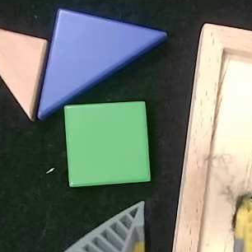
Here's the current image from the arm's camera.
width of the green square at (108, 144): 3 centimeters.
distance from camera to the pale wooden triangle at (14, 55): 16 centimeters.
